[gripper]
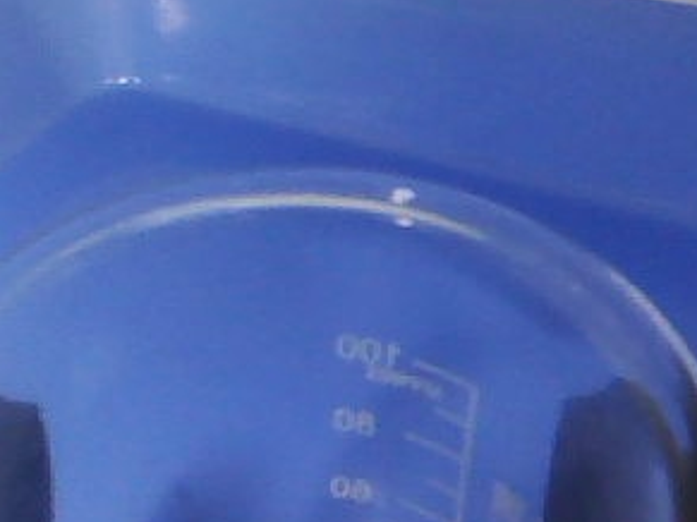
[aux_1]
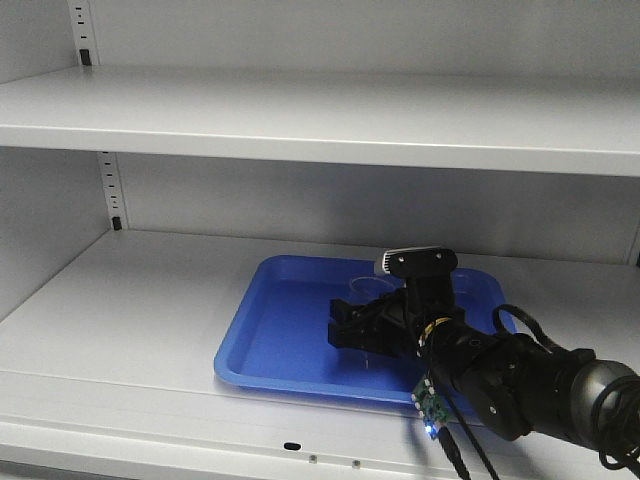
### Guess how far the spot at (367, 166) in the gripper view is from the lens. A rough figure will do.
24 cm

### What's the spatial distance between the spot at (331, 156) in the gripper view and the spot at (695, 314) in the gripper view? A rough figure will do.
8 cm

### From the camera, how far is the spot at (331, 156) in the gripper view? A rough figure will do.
24 cm

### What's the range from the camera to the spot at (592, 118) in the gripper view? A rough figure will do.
22 cm

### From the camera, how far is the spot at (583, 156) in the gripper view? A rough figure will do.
22 cm

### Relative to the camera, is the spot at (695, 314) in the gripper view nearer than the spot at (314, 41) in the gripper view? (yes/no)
Yes

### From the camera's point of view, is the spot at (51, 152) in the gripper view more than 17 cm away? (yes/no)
Yes

